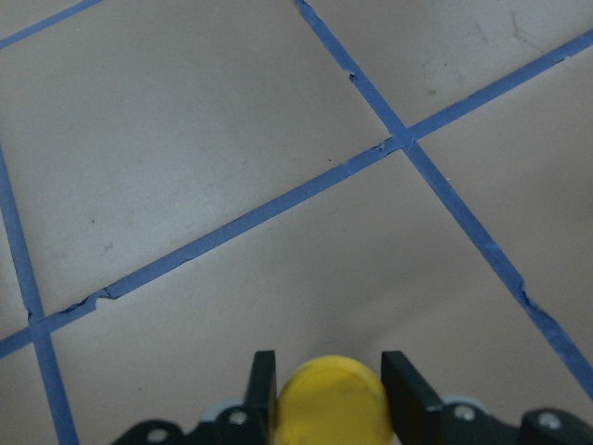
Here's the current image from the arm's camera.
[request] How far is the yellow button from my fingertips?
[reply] ~2.3 centimeters
